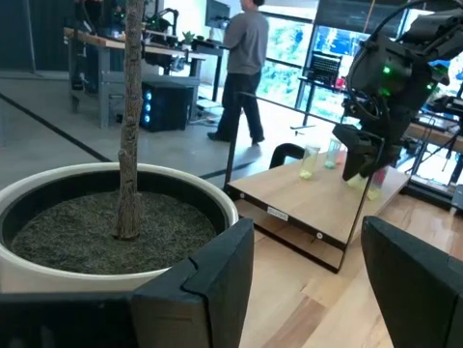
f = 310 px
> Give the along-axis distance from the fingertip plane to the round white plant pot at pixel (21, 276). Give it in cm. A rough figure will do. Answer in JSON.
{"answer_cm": 1}
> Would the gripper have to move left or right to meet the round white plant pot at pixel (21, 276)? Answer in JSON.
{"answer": "left"}
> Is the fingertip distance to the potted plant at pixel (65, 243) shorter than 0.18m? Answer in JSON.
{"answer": true}
